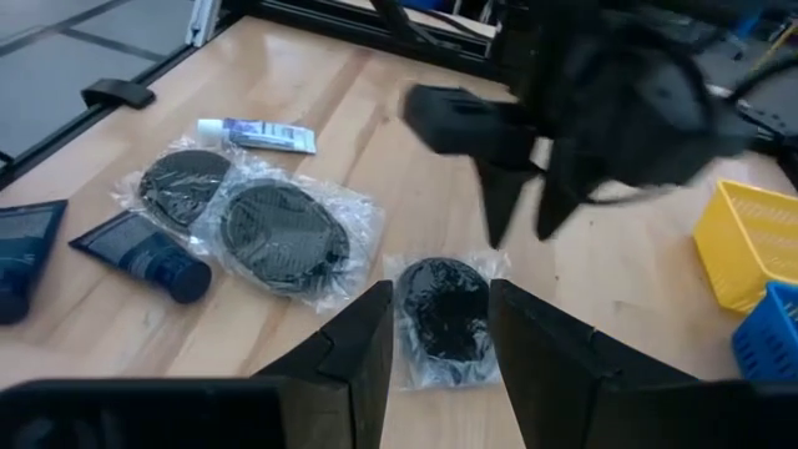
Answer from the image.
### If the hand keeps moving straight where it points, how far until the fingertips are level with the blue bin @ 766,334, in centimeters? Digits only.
13

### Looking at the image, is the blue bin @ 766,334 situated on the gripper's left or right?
right

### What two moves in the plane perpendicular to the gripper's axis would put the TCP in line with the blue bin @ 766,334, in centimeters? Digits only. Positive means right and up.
24, -11

